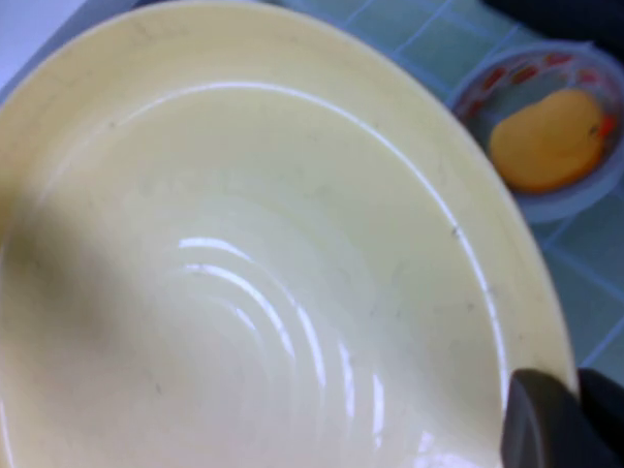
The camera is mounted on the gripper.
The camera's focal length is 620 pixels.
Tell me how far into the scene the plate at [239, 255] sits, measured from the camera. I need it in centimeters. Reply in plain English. In this image, the depth of the plate at [239, 255] is roughly 17cm.
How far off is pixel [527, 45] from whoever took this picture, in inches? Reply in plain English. Along the camera's viewing axis, pixel [527, 45] is 13in out.
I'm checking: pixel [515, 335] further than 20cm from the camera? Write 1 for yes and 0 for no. 0
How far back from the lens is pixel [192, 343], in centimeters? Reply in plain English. The range from the camera to pixel [192, 343] is 17cm.
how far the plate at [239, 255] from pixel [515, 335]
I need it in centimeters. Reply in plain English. Measured point to point, the plate at [239, 255] and pixel [515, 335] are 8cm apart.
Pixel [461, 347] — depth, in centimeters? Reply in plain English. The distance from the camera to pixel [461, 347] is 14cm.
